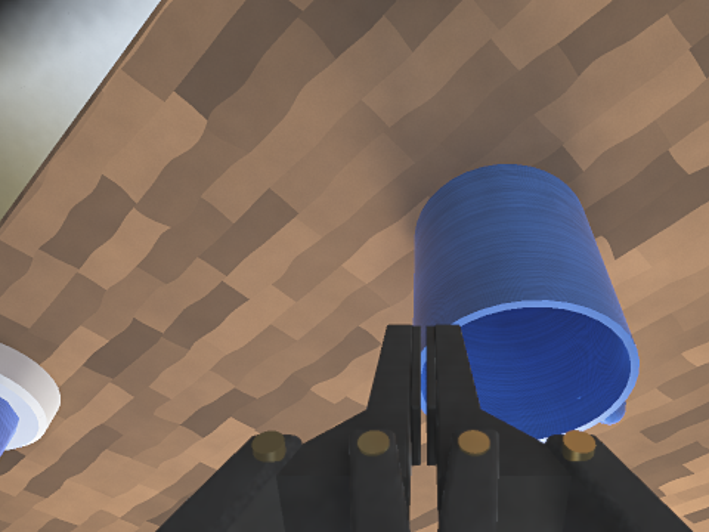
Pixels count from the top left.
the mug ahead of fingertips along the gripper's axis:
80 mm
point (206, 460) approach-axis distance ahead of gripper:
197 mm
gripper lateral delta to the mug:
right 32 mm
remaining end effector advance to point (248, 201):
150 mm
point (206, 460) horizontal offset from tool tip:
left 152 mm
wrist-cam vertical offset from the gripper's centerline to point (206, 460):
down 234 mm
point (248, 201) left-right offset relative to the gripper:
left 80 mm
